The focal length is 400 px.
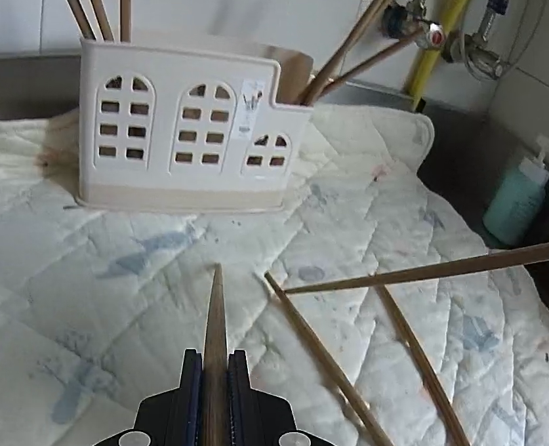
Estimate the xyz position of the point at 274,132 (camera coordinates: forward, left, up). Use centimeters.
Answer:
(33.6, -0.1, 7.6)

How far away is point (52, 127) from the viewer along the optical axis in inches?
11.95

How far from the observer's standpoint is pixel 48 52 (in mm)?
311

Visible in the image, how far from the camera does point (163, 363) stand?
21.6 cm

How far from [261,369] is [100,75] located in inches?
9.00

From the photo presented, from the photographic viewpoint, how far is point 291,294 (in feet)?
0.968

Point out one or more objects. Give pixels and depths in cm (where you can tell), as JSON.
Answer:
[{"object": "wooden chopstick", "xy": [215, 335]}, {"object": "white utensil holder", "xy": [194, 138], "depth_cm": 31.0}]

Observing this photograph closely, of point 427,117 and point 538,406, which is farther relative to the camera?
point 427,117

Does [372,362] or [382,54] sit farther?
[382,54]

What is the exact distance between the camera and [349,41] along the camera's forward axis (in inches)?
12.25

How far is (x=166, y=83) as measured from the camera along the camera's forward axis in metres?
0.274

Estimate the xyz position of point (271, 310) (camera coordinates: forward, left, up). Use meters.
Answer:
(0.276, 0.001, -0.060)

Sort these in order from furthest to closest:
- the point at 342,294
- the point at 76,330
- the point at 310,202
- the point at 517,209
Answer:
the point at 517,209 → the point at 310,202 → the point at 342,294 → the point at 76,330

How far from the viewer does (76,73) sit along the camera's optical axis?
1.019ft

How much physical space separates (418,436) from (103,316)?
21.5 centimetres

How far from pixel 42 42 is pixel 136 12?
0.092 m

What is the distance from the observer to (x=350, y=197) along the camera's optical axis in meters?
0.450

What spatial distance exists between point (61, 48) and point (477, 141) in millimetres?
604
